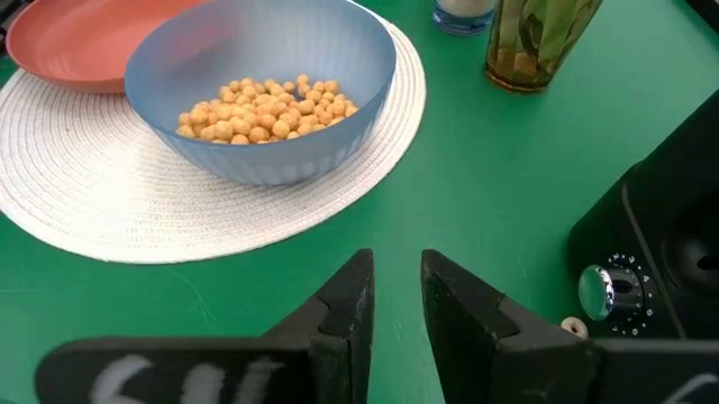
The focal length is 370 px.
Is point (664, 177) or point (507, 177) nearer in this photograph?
point (664, 177)

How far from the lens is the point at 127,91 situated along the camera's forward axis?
0.724 ft

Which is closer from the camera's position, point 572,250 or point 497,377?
point 497,377

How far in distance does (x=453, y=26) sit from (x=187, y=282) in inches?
13.48

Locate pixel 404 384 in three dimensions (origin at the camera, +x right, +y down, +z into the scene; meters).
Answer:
(0.023, 0.094, 0.188)

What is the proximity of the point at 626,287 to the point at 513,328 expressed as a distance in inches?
5.93

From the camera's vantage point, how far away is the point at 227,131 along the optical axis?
23.6 cm

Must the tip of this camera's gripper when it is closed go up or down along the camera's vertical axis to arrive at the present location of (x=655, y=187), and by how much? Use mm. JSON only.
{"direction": "up", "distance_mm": 26}

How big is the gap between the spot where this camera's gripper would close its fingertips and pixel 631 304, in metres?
0.131

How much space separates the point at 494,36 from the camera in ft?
1.016

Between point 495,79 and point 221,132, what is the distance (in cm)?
24.0

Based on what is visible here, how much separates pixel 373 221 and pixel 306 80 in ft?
0.460

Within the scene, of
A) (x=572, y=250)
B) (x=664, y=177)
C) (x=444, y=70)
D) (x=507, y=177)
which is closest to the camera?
(x=664, y=177)

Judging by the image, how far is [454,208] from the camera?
0.827 feet

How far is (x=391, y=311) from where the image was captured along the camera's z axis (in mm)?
210

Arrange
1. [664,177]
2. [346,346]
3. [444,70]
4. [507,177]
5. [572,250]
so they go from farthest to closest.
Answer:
1. [444,70]
2. [507,177]
3. [572,250]
4. [664,177]
5. [346,346]

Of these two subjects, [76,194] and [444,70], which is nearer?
[76,194]

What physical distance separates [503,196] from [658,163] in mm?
100

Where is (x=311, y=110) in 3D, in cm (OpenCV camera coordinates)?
(-3.7, -6.9, 26.9)

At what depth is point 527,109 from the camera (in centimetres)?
31.1

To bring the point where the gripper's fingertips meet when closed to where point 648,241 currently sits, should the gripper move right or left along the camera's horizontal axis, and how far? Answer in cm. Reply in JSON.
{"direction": "right", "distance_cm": 12.3}

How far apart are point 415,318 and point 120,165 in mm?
240

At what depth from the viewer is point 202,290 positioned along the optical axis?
217mm

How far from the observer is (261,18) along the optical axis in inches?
11.55

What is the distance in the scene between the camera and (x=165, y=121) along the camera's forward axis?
245 mm

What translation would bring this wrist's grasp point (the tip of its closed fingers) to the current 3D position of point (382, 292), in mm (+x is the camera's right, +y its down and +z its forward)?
(2, 35, 108)

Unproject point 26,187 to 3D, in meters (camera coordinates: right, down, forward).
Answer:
(-0.241, -0.011, 0.258)
